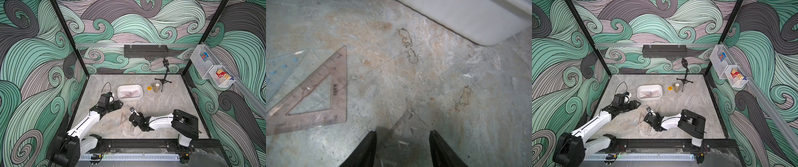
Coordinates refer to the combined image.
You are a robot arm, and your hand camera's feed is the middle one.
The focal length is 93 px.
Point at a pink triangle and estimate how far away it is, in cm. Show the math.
Pixel: (323, 92)
Endpoints: (300, 84), (334, 123)
Span in the image = √((334 - 300)² + (123 - 84)²) = 52 px
Physical span ≈ 5.4 cm
Distance = focal length · physical span / span in the image = 93 · 5.4 / 52 = 9.7 cm
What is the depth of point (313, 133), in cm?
8.9
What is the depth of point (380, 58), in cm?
12.1
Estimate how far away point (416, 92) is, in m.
0.118
